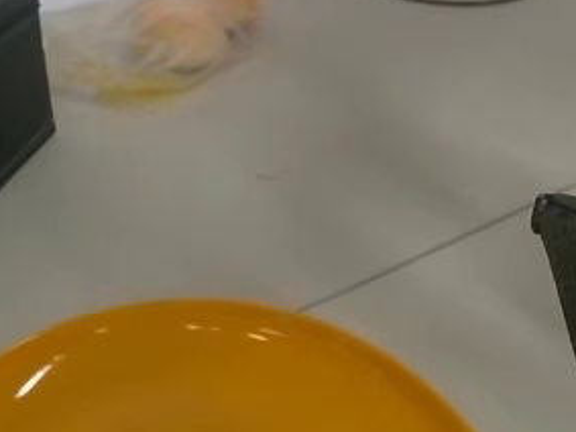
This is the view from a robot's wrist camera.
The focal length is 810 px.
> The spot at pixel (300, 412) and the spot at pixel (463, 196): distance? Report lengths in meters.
0.177 meters
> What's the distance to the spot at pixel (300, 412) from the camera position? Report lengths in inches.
11.7 inches
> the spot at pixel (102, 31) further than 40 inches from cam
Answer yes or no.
no
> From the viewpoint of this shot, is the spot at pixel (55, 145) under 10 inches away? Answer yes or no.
no
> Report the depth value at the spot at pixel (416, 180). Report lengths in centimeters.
44.0 centimeters
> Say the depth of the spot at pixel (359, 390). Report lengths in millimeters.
298 millimeters
